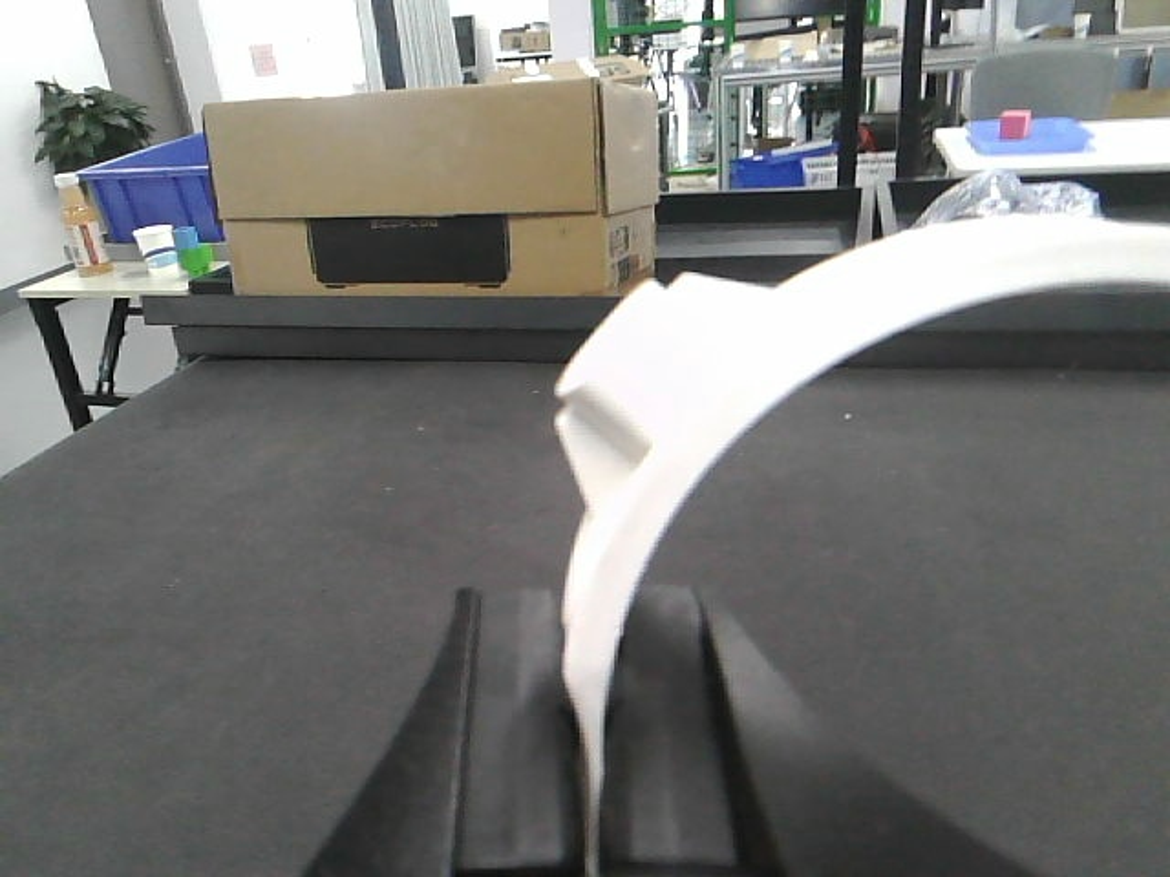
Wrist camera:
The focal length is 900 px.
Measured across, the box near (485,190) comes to 211 mm.
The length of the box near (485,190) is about 499 mm.
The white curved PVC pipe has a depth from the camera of 98 mm.
